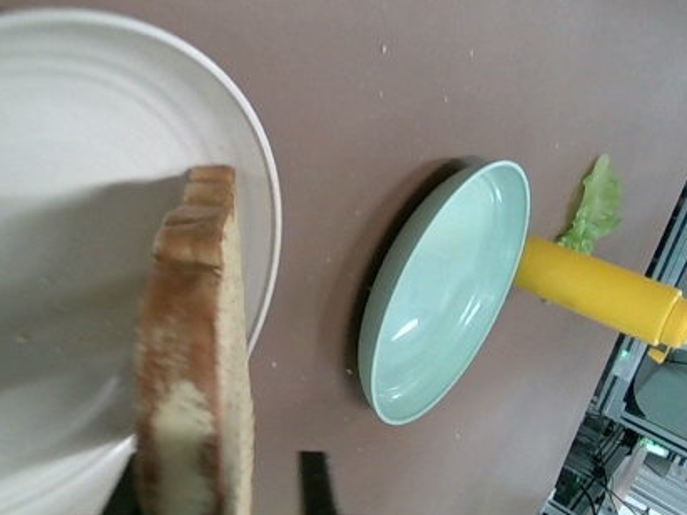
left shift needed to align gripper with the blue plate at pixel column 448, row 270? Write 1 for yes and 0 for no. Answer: 0
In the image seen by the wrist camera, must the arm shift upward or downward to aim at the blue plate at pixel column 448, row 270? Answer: up
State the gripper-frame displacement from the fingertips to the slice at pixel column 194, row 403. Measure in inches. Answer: 0.2 inches left, 1.3 inches up, 1.4 inches back
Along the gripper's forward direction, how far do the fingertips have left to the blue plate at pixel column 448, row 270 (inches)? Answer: approximately 12.9 inches
